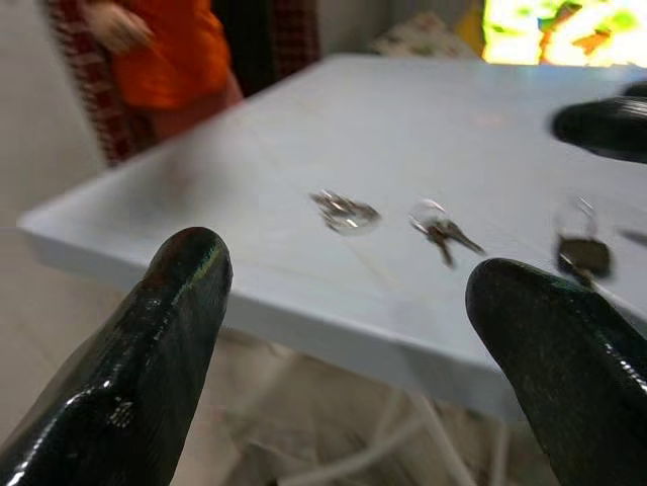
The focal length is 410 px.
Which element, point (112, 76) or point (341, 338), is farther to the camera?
point (112, 76)

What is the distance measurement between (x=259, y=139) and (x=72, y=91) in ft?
1.624

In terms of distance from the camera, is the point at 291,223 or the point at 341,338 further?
the point at 291,223

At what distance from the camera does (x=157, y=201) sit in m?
0.424

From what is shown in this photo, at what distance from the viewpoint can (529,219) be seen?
33.7 centimetres

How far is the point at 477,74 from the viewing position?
855 mm

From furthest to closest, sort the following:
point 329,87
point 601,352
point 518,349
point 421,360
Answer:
point 329,87
point 421,360
point 518,349
point 601,352

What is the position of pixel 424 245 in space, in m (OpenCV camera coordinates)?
(0.076, 0.007, 0.321)

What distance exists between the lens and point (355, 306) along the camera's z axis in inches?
10.76

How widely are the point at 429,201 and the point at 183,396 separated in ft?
1.075

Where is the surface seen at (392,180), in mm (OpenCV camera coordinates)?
(66, -56, 415)

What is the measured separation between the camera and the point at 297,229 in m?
0.356

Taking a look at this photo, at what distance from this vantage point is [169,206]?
41.3 cm

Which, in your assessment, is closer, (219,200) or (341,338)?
(341,338)

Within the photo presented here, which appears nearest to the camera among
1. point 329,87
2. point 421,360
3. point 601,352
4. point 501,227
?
point 601,352

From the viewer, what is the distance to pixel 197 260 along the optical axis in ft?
0.279

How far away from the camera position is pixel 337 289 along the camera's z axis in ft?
0.948

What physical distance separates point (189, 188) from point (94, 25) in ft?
1.866

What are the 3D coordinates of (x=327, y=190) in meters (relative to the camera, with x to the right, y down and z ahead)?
(0.001, -0.045, 0.407)

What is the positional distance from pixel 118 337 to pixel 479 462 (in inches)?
37.54

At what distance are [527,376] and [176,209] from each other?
14.96 inches

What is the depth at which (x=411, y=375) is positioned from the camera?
26.0cm

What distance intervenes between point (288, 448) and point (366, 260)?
29.38 inches
